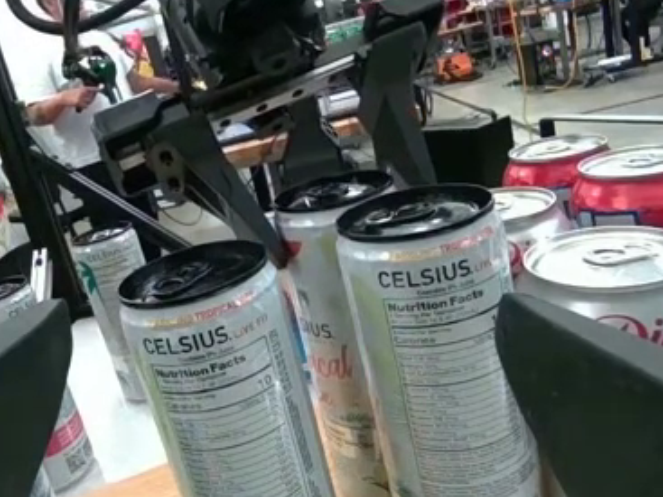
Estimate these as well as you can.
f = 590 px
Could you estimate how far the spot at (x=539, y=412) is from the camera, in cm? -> The camera is 10.2 centimeters from the spot at (x=539, y=412).
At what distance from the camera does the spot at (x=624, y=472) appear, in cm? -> Depth: 8.5 centimeters.
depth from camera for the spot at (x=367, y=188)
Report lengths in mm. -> 260 millimeters.
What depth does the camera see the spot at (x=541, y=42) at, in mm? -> About 4076 millimeters.
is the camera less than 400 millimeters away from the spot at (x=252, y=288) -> Yes.
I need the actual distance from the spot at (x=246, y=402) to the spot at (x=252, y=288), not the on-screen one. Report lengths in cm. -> Approximately 3.6 centimeters.
